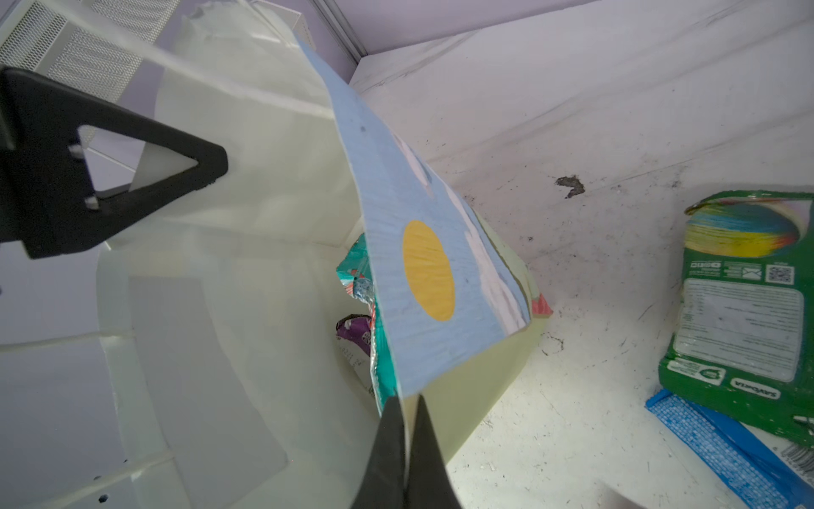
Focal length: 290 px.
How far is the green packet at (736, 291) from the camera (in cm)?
20.4
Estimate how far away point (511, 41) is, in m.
0.46
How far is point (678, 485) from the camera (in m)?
0.21
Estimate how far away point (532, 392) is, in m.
0.28
